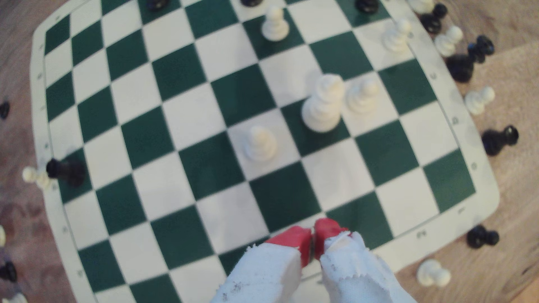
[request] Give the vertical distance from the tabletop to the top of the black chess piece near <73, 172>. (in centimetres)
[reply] About 4cm
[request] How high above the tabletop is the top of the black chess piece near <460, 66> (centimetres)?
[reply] About 4cm
